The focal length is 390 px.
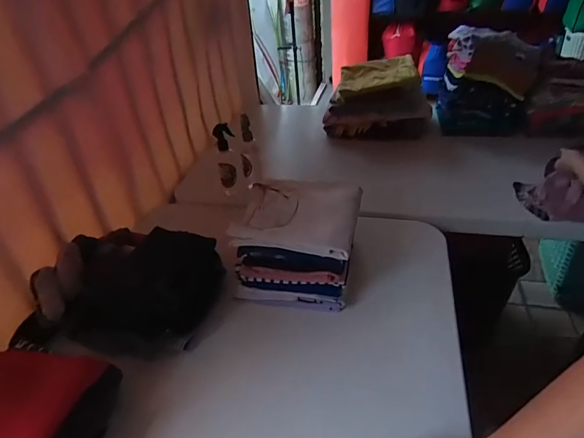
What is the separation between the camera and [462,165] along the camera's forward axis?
53.57 inches

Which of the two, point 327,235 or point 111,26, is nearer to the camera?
point 327,235

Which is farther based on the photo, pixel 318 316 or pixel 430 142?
pixel 430 142

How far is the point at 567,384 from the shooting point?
366mm

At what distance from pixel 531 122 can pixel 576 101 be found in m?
0.123

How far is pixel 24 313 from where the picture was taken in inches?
27.29

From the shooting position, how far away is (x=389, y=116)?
1268 millimetres

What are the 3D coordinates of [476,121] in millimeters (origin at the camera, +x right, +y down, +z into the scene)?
(576, -306, 1228)

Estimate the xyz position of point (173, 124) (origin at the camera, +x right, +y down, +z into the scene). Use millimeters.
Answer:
(-359, -288, 1193)

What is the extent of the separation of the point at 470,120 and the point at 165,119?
938 mm

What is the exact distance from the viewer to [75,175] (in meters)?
0.828

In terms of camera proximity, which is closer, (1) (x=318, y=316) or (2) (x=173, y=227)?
(1) (x=318, y=316)

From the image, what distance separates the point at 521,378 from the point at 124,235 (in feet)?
5.080

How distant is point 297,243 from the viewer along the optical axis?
0.659 m

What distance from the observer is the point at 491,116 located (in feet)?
3.953

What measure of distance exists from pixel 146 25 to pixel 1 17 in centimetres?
40.2

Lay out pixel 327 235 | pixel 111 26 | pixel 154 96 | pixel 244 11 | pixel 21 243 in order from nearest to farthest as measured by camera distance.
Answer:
1. pixel 327 235
2. pixel 21 243
3. pixel 111 26
4. pixel 154 96
5. pixel 244 11

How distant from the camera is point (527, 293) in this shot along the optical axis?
1.639m

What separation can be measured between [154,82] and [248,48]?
733 mm

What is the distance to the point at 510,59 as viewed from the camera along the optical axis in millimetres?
1106

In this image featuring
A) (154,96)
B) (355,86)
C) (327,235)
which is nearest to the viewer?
(327,235)

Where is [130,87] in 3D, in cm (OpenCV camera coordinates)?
(-39.1, -31.7, 94.8)

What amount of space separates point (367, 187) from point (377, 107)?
32.5 cm
